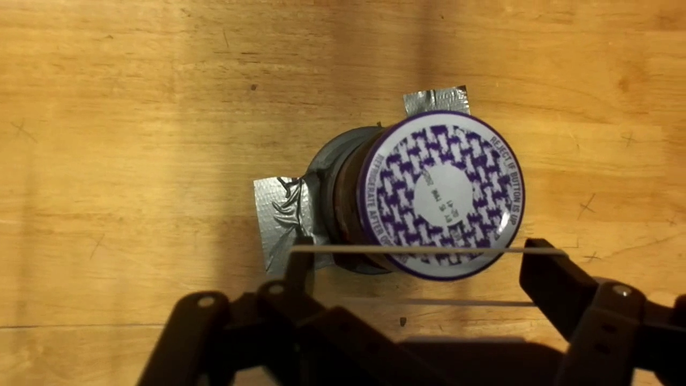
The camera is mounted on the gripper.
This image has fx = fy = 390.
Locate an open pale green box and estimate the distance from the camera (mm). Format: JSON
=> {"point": null, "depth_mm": null}
Depth to point [144, 201], please. Give it in mm. Format: JSON
=> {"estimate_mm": 263}
